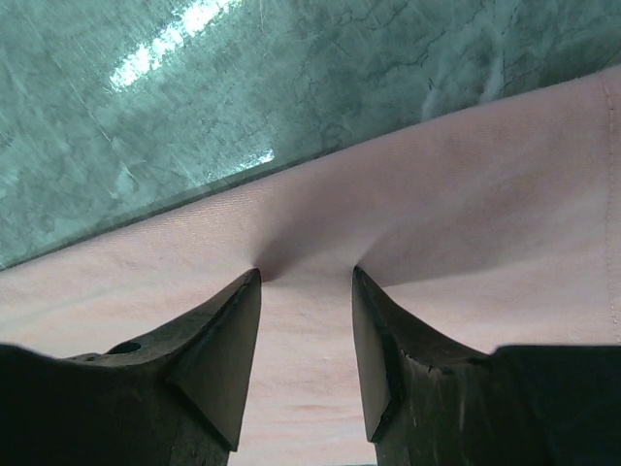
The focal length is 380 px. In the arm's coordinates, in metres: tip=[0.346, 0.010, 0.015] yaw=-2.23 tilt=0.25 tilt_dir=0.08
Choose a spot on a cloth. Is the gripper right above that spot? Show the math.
Cloth: pixel (479, 213)
Where the gripper would land: (306, 272)
Gap right in the image ≈ 0.057 m
Gap up in the image ≈ 0.036 m
Image right, in the arm's axes = (cos(yaw), sin(yaw)) = (cos(-2.23), sin(-2.23)) = (-0.612, -0.790)
Image up, in the arm's axes = (-sin(yaw), cos(yaw)) = (0.790, -0.612)
Move = gap right * image right + gap up * image up = 0.057 * (-0.612, -0.790) + 0.036 * (0.790, -0.612) = (-0.006, -0.067) m
Target = tip + move = (0.346, 0.010) + (-0.006, -0.067) = (0.340, -0.057) m
Length of the move = sqrt((-0.006)^2 + (-0.067)^2) = 0.067 m
Lined up (within 0.02 m)? 0.067 >= 0.02, so no
